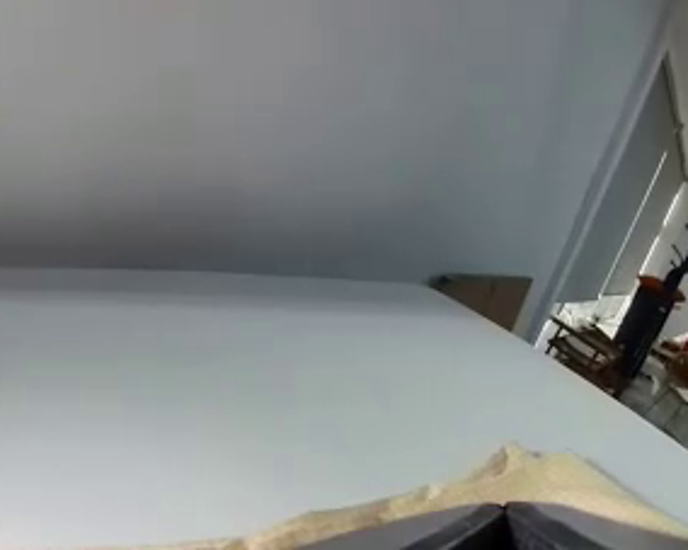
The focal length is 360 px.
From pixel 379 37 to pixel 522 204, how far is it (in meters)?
0.721

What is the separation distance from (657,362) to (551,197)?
4.236 meters

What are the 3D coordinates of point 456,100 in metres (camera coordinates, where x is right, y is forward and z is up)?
(0.218, 0.755, 0.388)

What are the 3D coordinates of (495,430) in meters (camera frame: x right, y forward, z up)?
(0.131, 0.297, -0.144)

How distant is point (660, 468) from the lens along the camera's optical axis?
0.244 m

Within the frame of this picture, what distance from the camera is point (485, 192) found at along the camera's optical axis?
95.0 centimetres

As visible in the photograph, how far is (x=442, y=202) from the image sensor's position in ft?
2.854

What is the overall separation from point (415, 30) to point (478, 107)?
25.6 cm

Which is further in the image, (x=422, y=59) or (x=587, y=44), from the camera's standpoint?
(x=587, y=44)

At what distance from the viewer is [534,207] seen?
1133mm

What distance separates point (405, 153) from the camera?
748 mm

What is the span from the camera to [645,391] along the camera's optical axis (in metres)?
2.958

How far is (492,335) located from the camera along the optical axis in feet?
1.720

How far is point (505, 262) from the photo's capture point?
1.171 m

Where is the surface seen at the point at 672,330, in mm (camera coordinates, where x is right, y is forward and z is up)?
(4482, 3653, -684)

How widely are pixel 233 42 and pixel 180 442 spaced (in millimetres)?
500

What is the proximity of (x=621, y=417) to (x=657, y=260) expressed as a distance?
5048 millimetres

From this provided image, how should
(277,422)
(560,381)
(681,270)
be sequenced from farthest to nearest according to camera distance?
(681,270) > (560,381) > (277,422)

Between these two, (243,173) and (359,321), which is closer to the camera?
(359,321)

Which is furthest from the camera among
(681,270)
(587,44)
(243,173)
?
(681,270)

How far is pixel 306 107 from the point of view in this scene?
603mm

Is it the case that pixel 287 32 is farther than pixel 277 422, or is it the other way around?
pixel 287 32

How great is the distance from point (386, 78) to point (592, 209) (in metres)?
1.231
